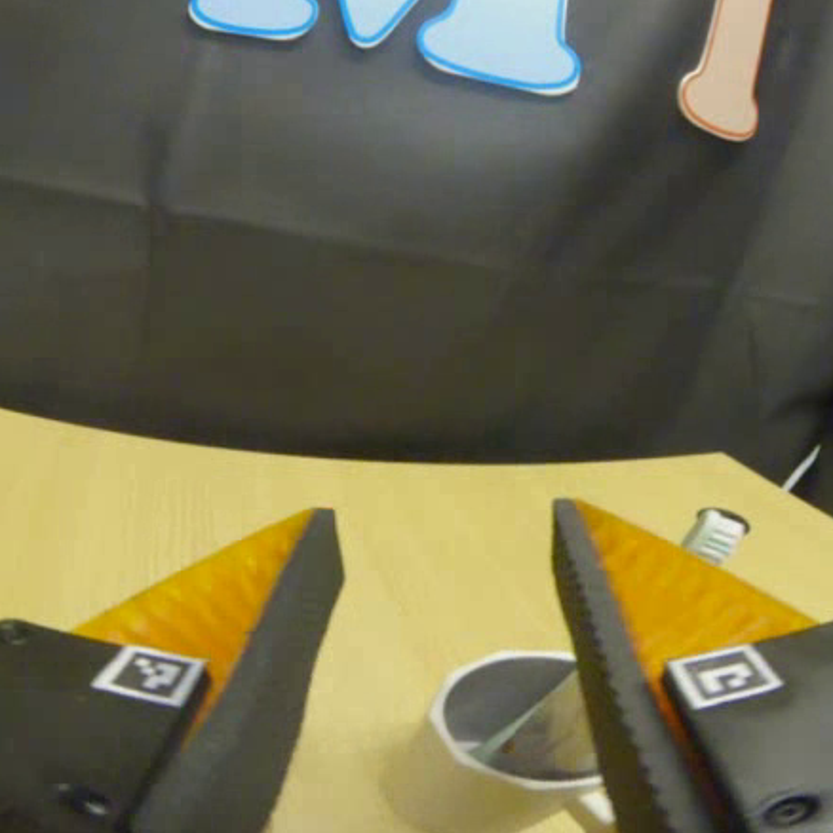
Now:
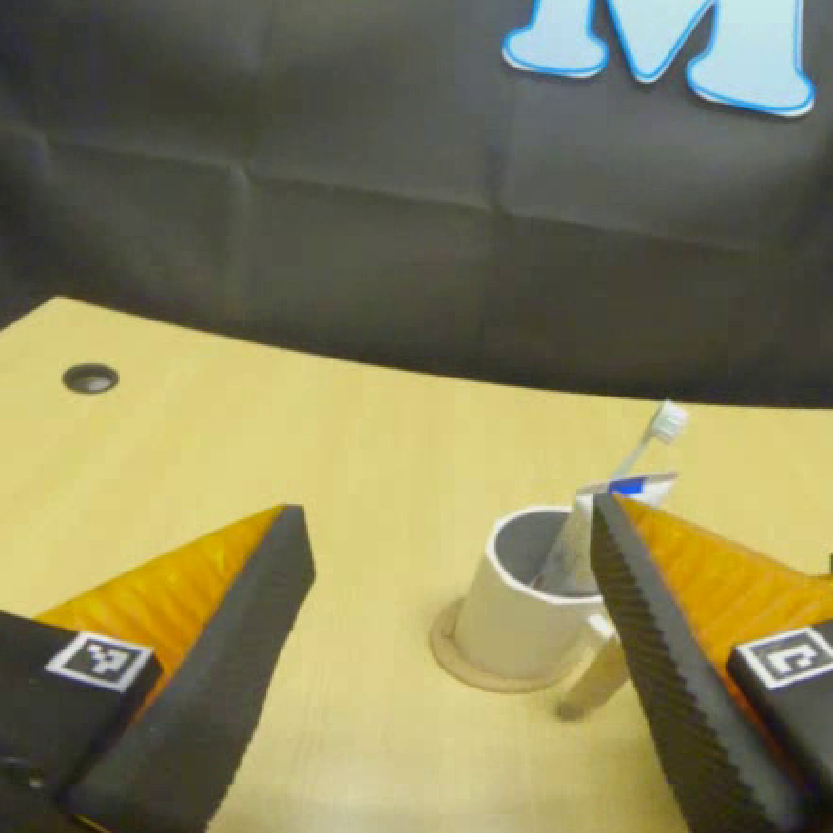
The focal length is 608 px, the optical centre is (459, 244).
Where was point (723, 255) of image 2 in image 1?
[458, 272]
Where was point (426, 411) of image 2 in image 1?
[48, 477]
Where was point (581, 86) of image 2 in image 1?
[282, 51]
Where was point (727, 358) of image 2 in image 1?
[471, 400]
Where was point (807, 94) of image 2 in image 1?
[571, 69]
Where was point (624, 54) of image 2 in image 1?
[340, 12]
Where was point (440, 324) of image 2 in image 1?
[97, 359]
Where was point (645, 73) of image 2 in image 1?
[364, 36]
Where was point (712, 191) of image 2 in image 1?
[442, 189]
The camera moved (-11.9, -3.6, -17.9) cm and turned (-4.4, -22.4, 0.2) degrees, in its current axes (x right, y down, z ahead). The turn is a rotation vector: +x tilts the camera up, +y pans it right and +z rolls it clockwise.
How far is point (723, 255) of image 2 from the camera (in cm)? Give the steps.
In image 1: (458, 272)
Lens distortion: too large to triangulate
Depth ≈ 84.0 cm
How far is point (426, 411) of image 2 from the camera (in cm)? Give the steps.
In image 1: (48, 477)
Lens distortion: too large to triangulate
Depth ≈ 65.4 cm
